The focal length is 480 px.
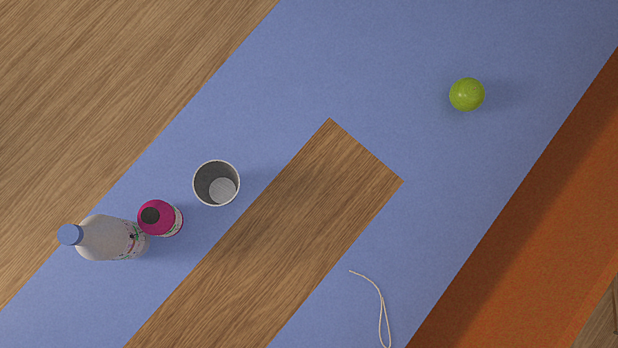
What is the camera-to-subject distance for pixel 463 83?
1.003 m

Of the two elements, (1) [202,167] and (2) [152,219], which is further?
(1) [202,167]

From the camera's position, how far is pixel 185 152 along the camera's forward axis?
0.999 m

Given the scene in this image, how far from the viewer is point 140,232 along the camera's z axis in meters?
0.899

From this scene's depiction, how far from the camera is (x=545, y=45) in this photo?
3.614ft

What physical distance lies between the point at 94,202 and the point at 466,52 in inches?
50.11

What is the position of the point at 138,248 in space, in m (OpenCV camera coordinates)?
(-0.320, 0.140, 0.893)

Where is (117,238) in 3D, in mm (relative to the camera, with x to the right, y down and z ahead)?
(-311, 105, 772)

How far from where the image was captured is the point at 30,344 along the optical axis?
3.004ft

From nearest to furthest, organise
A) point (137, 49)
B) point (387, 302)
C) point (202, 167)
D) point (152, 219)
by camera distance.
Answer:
point (152, 219)
point (202, 167)
point (387, 302)
point (137, 49)

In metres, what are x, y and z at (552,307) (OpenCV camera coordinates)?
(0.427, 0.234, 0.835)

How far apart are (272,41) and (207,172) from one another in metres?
0.338

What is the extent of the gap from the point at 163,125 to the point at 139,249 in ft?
2.835

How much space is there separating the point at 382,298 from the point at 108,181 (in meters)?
1.095

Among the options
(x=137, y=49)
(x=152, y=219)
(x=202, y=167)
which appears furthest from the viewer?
(x=137, y=49)

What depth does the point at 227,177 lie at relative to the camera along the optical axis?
99.0cm

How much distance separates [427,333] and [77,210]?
119.5 centimetres

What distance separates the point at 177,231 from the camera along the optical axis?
959 millimetres

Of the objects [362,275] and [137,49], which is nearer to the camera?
[362,275]

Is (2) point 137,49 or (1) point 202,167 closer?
(1) point 202,167

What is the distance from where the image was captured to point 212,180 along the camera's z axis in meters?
0.984

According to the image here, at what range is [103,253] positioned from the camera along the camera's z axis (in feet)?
2.491

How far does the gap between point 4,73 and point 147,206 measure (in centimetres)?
119.9
